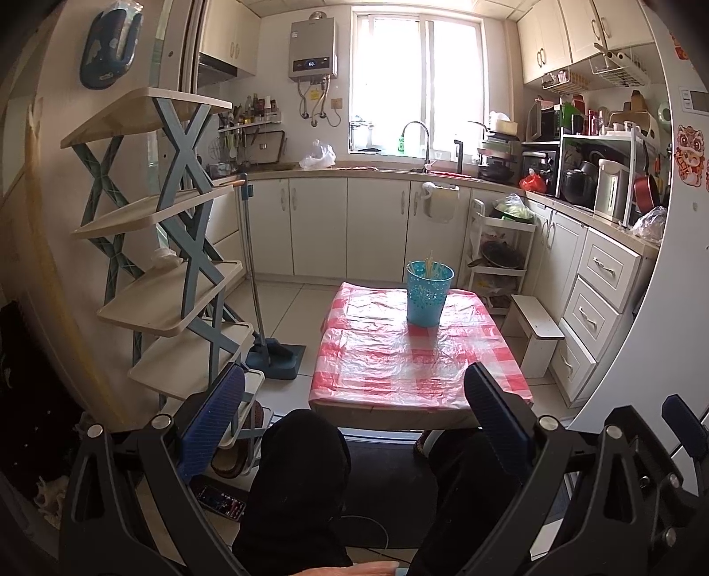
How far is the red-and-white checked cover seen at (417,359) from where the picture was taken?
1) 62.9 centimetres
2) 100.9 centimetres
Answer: 1
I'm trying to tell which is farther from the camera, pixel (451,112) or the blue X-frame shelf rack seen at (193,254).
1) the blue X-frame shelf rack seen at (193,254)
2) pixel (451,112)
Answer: 2
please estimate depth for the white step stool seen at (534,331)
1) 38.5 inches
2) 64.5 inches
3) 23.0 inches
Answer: 1
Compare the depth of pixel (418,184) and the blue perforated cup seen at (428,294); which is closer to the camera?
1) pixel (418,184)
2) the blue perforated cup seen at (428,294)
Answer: 2
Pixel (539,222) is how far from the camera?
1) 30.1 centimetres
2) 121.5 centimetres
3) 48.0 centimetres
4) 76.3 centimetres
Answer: 2
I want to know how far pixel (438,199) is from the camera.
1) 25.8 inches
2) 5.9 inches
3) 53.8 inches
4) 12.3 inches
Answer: 3
